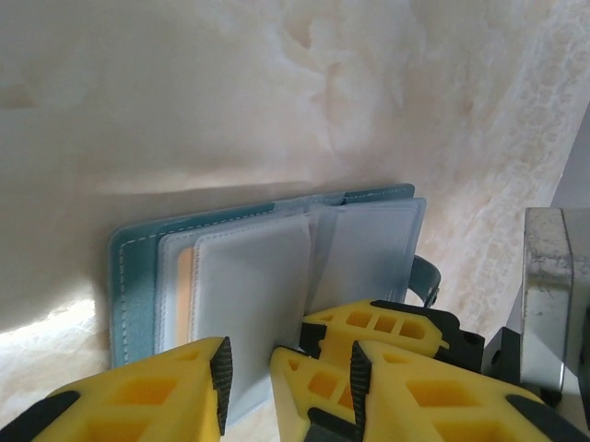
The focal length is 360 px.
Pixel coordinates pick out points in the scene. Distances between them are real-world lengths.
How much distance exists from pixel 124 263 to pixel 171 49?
5.8 centimetres

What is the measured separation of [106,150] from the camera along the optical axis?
92 millimetres

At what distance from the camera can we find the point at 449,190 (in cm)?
24.9

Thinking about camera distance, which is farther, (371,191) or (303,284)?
(371,191)

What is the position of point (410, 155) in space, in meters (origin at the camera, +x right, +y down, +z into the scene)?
(0.066, -0.038, 0.198)

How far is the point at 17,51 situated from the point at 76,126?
0.059 feet

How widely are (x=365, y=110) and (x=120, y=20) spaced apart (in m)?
0.104

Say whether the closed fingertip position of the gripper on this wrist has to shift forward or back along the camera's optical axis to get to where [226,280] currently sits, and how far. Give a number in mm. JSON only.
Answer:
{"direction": "forward", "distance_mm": 28}

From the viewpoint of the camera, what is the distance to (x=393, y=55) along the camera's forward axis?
0.159m

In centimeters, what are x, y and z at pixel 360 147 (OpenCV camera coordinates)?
(3.3, -3.5, 16.4)

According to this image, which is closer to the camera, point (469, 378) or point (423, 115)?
point (469, 378)

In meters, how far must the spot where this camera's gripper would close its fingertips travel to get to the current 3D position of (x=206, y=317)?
0.040

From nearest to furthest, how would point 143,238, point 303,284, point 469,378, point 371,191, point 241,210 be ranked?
point 469,378 < point 143,238 < point 241,210 < point 303,284 < point 371,191

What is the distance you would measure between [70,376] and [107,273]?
0.107 feet

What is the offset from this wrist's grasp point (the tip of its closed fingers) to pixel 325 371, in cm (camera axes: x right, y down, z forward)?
(1.3, 2.1, 4.2)

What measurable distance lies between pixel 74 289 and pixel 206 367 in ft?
0.162

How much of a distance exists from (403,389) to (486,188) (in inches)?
11.09

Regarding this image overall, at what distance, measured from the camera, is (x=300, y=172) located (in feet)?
0.469

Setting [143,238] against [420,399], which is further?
[143,238]

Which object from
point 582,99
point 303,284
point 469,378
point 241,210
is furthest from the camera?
point 582,99

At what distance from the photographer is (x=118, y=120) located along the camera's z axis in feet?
0.299

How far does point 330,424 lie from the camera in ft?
0.379

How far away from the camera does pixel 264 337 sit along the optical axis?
14.5 cm

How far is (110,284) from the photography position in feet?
0.325

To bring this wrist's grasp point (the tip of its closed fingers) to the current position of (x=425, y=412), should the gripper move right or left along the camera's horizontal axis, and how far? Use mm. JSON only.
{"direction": "right", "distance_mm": 21}

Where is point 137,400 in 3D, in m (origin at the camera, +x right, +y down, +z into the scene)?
(-0.030, 0.035, 0.071)

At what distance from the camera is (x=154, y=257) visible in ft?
0.332
